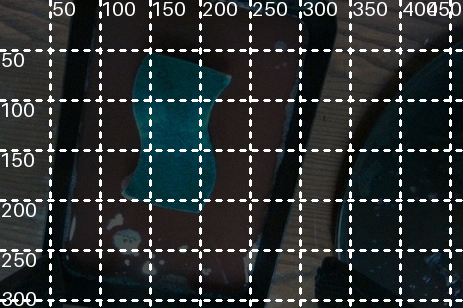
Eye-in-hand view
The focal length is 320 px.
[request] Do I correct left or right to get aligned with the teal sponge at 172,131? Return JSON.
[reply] {"result": "left"}
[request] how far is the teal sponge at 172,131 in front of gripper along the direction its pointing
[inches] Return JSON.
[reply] {"result_in": 6.2}
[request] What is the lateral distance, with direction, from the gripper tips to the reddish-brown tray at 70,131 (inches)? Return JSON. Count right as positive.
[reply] {"right_in": -3.6}
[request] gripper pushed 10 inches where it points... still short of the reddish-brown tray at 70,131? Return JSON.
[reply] {"result": false}
